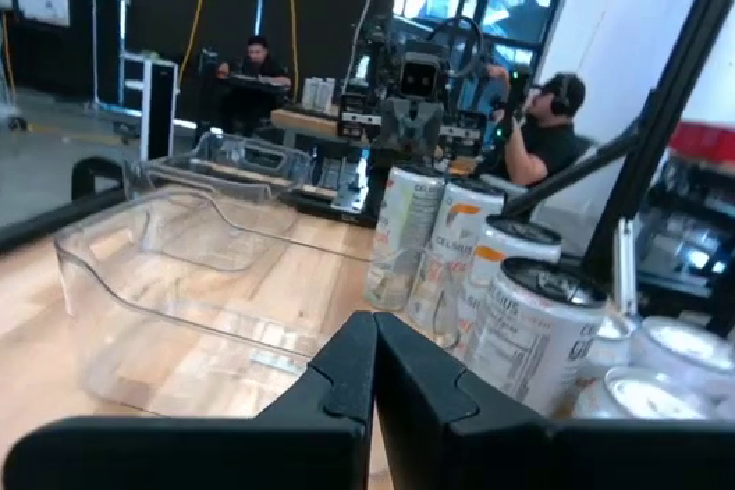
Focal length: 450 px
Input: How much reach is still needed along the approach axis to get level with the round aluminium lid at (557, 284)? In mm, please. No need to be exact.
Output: ~137 mm
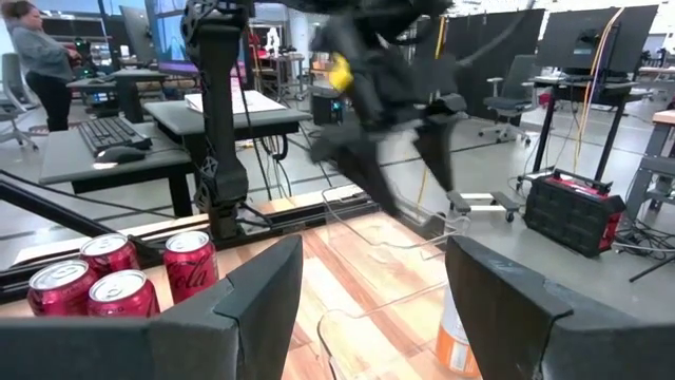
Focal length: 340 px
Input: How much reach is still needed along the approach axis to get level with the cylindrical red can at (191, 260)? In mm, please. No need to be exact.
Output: ~294 mm
